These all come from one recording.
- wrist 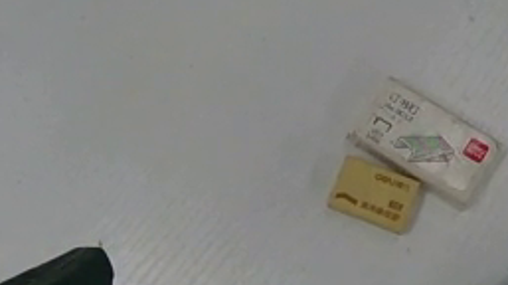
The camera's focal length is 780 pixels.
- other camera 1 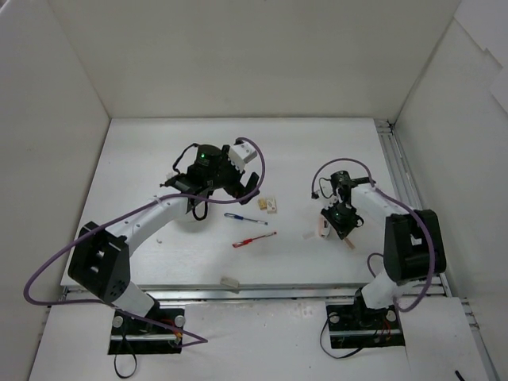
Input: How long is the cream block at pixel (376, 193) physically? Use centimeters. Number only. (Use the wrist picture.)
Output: 3.4
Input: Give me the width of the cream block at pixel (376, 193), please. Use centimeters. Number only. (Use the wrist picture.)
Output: 2.3
